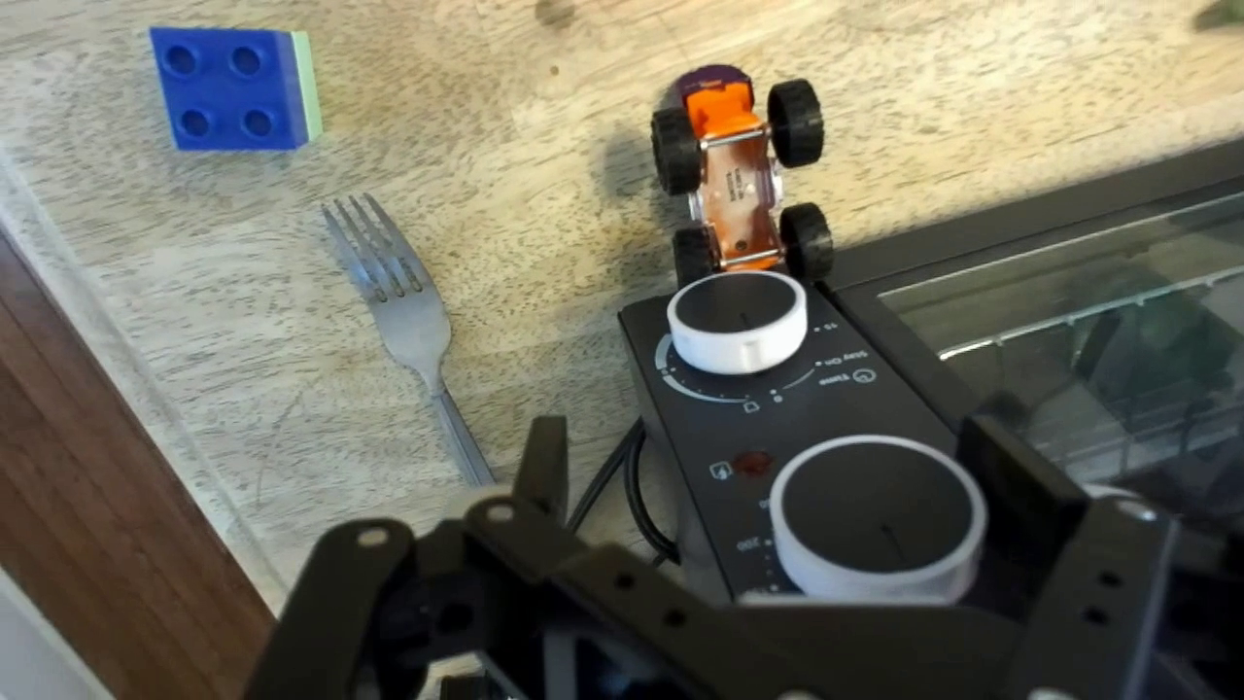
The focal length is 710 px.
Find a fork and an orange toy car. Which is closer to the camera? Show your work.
Fork: at (414, 310), depth: about 27.3 cm
Orange toy car: at (735, 185), depth: about 24.5 cm
Compare the depths: 24.5 < 27.3
Closer: orange toy car
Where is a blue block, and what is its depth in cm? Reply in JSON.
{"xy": [233, 93], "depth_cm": 19.7}
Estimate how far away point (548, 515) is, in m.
0.12
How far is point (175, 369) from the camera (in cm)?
27.0
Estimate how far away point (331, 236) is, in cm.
26.0
